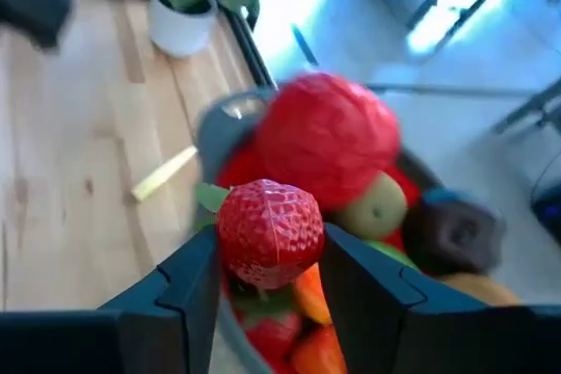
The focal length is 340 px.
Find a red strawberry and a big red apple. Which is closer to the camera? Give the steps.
Red strawberry: at (270, 233), depth ≈ 9.1 cm
Big red apple: at (330, 131), depth ≈ 16.2 cm
Comparison: 9.1 < 16.2
Answer: red strawberry
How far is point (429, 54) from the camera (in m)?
2.824
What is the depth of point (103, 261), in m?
0.351
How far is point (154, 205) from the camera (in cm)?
40.2
